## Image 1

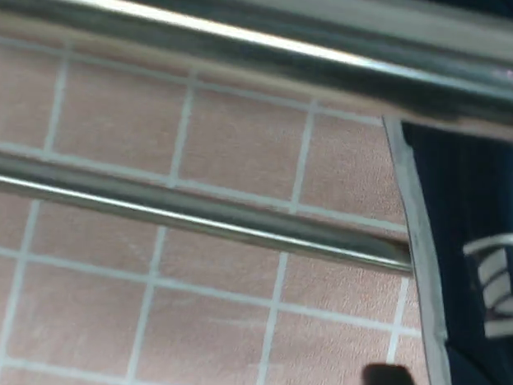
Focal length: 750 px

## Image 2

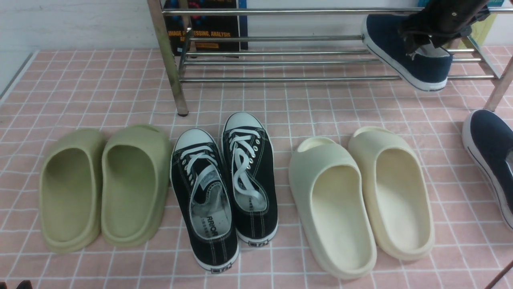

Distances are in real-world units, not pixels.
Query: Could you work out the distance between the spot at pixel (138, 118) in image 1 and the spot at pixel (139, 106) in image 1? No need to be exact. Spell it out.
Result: five millimetres
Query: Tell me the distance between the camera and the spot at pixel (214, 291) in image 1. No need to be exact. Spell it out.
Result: two hundred ninety millimetres
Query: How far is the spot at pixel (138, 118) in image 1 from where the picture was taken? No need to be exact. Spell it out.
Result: three hundred two millimetres
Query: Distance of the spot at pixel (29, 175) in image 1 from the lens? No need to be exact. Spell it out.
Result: two hundred twenty-seven millimetres
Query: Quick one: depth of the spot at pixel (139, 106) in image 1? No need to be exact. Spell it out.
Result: three hundred three millimetres
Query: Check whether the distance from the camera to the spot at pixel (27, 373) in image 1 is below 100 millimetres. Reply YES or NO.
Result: NO
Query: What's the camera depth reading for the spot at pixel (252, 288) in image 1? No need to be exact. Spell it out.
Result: two hundred ninety-one millimetres
